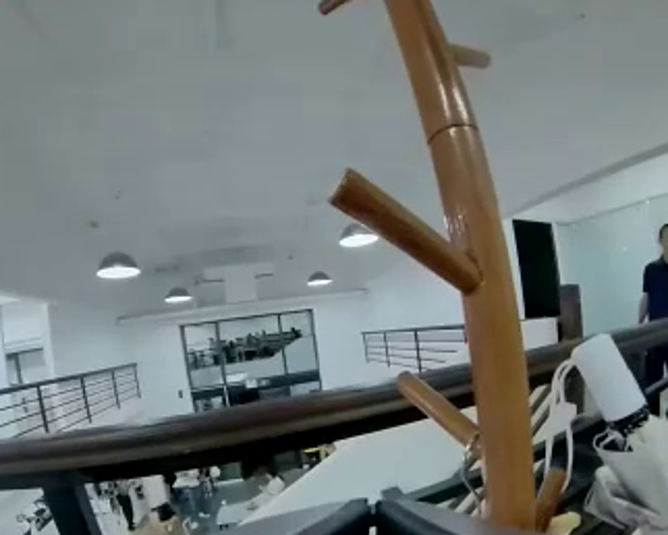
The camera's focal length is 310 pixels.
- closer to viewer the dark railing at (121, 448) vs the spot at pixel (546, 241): The dark railing at (121, 448)
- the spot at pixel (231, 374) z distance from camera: 6.45 m
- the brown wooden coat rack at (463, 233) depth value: 0.17 m
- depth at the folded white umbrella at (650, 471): 0.11 m
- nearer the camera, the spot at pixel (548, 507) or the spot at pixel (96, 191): The spot at pixel (548, 507)
